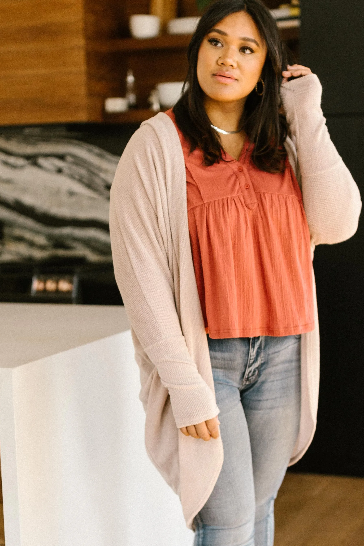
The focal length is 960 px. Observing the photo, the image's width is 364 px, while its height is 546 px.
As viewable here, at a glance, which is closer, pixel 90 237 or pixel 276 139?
pixel 276 139

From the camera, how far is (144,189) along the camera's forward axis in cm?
182

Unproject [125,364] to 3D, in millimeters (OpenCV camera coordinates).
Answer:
(-140, 226, 2376)

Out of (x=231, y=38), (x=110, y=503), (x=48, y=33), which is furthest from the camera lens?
(x=48, y=33)

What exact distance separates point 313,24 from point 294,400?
7.09 feet

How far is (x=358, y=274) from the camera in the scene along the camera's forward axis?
3710mm

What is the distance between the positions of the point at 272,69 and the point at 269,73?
0.04 ft

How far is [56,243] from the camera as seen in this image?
4753mm

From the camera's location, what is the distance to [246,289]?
1.83m

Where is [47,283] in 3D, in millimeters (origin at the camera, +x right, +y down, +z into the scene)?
(-579, 49, 4172)

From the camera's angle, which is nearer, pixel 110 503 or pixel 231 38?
pixel 231 38

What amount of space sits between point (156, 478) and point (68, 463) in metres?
0.44

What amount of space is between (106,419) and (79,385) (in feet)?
0.54

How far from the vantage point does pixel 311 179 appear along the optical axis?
1.91 meters

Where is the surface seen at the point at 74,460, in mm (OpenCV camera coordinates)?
(-241, 423, 2157)

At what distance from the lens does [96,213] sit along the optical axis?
4678mm

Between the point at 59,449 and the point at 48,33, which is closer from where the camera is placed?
the point at 59,449

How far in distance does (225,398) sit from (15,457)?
45 centimetres

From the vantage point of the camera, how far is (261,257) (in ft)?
6.09

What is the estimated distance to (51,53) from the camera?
417 centimetres

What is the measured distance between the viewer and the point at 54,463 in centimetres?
208

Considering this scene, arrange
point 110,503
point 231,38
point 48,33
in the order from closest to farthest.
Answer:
point 231,38 → point 110,503 → point 48,33

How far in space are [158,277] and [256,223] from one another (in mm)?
215
